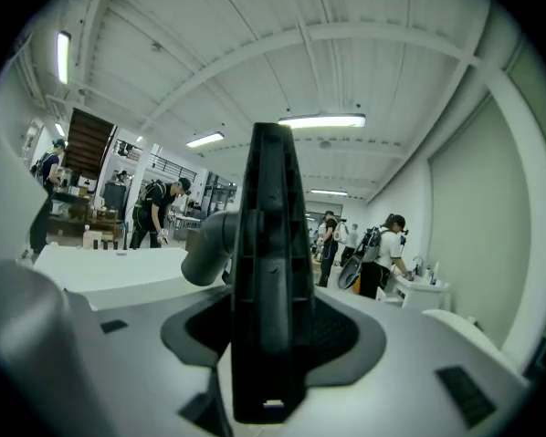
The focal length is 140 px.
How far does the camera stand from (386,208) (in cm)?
289.9

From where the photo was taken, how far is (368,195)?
4169 mm

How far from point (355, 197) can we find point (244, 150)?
13.000 ft

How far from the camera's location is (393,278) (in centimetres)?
126.3

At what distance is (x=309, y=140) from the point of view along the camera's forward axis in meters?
2.501

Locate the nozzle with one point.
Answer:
[271,255]

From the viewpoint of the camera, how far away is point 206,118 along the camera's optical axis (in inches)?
87.59

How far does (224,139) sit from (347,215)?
4526 mm

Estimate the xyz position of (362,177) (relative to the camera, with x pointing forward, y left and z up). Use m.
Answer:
(3.516, -2.623, 1.196)

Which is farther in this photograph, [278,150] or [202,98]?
[202,98]

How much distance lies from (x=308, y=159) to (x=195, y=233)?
306.1cm

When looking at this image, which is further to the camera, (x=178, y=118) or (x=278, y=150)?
(x=178, y=118)

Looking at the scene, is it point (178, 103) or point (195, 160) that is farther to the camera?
point (195, 160)

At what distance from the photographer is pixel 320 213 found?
482.6cm

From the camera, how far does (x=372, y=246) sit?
53.38 inches

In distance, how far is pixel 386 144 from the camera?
189.4 cm

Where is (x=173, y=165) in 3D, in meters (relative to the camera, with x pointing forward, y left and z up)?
(4.549, 3.937, 2.075)

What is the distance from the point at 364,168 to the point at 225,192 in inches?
177.80
